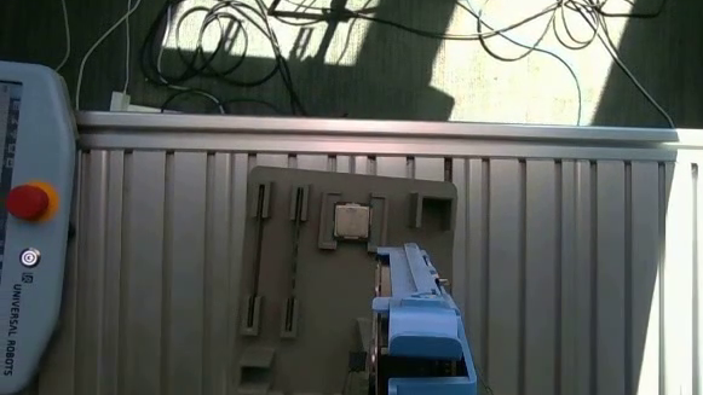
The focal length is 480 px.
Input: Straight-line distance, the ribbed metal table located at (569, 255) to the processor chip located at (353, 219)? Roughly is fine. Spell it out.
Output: nine inches
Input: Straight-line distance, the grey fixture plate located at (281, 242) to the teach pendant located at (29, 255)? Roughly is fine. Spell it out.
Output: nine inches
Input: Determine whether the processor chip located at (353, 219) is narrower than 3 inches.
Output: yes
